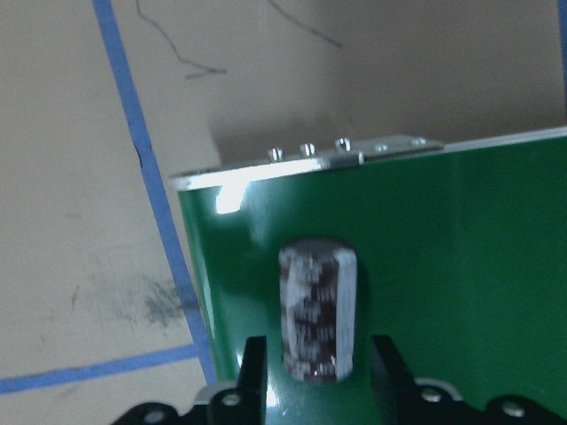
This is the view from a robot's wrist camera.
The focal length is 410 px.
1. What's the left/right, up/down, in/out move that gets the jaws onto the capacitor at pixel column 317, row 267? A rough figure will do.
Right by 0.00 m; up by 0.03 m; forward by 0.01 m
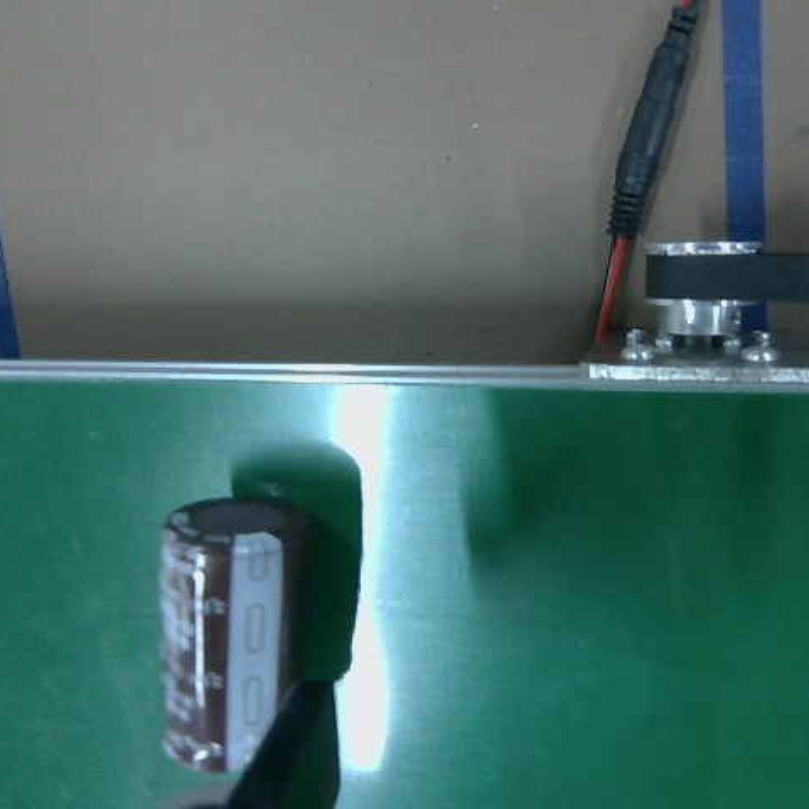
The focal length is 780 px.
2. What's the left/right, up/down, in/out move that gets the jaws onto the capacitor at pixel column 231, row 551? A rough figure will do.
Left by 0.07 m; up by 0.03 m; forward by 0.00 m
